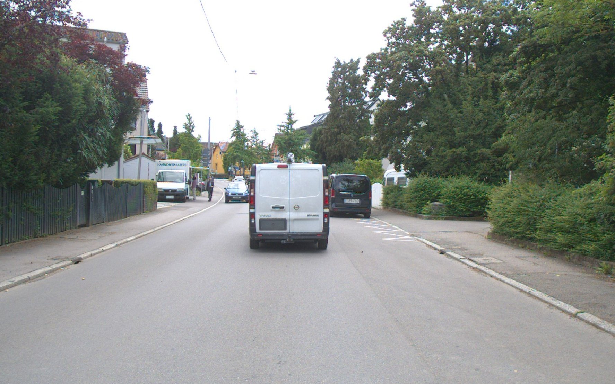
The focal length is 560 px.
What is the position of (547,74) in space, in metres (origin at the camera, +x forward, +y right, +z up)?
(15.72, 6.82, 3.17)

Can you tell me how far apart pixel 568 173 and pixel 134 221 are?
14.6 m

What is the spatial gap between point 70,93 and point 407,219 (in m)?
14.3

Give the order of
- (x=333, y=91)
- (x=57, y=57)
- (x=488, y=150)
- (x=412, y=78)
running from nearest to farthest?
(x=57, y=57)
(x=488, y=150)
(x=412, y=78)
(x=333, y=91)

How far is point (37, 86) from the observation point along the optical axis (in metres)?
14.3

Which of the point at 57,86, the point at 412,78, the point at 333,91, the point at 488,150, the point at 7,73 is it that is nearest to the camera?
the point at 7,73

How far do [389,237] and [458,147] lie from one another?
1159 cm

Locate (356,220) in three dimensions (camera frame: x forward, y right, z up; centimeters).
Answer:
(2275, 199, -110)

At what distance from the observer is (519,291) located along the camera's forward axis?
28.2 feet

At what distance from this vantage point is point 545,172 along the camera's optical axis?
14.5 meters

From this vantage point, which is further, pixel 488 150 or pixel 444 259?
pixel 488 150

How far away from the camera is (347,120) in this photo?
59337 millimetres

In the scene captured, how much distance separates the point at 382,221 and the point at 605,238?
1252 centimetres

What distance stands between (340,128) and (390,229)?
41443 mm

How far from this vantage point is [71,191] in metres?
16.2

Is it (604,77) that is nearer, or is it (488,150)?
(604,77)

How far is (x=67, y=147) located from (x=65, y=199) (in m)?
2.07

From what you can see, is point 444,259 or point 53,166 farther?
point 53,166

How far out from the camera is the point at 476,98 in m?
30.1

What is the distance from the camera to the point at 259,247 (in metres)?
12.9

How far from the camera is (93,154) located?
632 inches

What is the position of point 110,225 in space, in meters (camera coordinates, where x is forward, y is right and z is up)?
(18.44, -6.41, -1.03)

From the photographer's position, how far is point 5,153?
11710 mm
